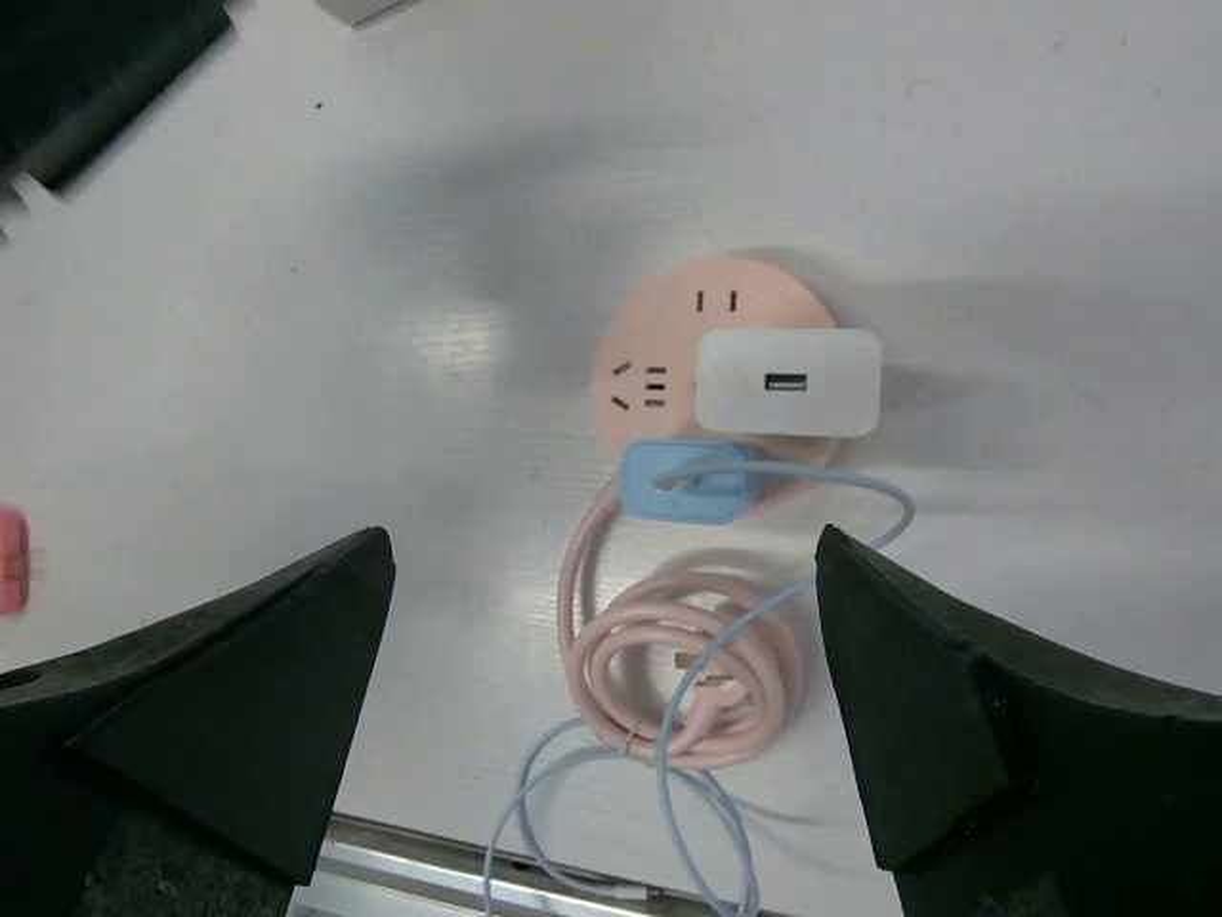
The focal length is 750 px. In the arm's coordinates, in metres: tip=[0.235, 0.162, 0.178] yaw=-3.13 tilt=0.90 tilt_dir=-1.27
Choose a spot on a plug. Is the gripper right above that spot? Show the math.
Plug: pixel (766, 381)
Where the gripper would land: (722, 503)
Error right in the image ≈ 0.017 m
Error up in the image ≈ 0.039 m
Image right, in the arm's axes = (cos(yaw), sin(yaw)) = (cos(-3.13), sin(-3.13)) = (-1.000, -0.012)
Image up, in the arm's axes = (-sin(yaw), cos(yaw)) = (0.012, -1.000)
Move = error right × image right + error up × image up = 0.017 × (-1.000, -0.012) + 0.039 × (0.012, -1.000) = (-0.017, -0.039) m
Target = tip + move = (0.235, 0.162) + (-0.017, -0.039) = (0.218, 0.123) m
Length of the move = √((-0.017)² + (-0.039)²) = 0.043 m
Lined up (within 0.02 m)? 0.043 ≥ 0.02, so no
